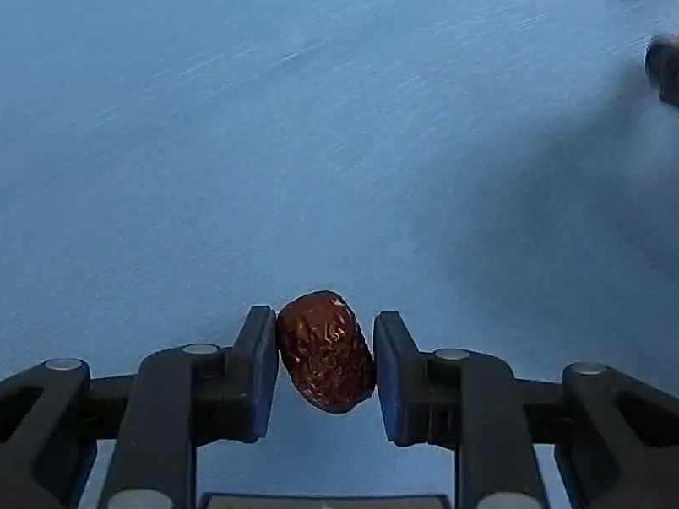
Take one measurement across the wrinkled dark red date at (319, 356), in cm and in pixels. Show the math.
Physical span ≈ 1.9 cm
Endpoints: (288, 372), (363, 334)
Apparent span = √((363 - 288)² + (372 - 334)²) = 84 px
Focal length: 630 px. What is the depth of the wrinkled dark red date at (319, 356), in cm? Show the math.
Depth = focal length · physical span / apparent span = 630 · 1.9 / 84 = 14.2 cm
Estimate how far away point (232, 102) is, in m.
0.25
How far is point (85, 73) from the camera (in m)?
0.26
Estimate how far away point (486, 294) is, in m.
0.20
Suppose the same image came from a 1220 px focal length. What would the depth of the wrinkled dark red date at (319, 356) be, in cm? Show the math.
Depth = focal length · physical span / apparent span = 1220 · 1.9 / 84 = 27.6 cm
